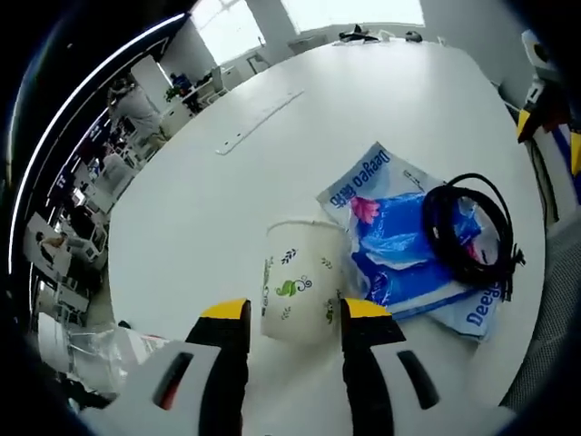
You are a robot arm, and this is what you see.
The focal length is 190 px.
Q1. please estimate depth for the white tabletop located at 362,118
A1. About 287 millimetres

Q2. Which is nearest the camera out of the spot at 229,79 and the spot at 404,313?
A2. The spot at 404,313

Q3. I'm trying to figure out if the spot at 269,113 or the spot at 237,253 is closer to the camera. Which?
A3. The spot at 237,253

